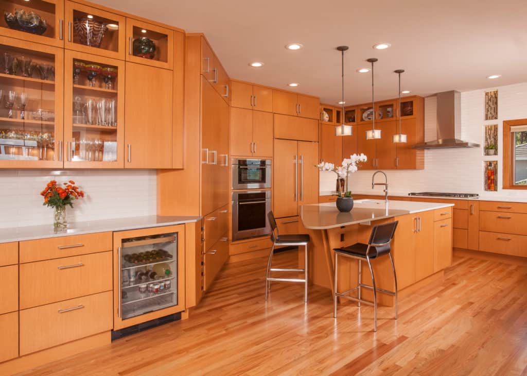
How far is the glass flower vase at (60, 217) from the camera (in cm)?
267.4
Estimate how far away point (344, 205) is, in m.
3.582
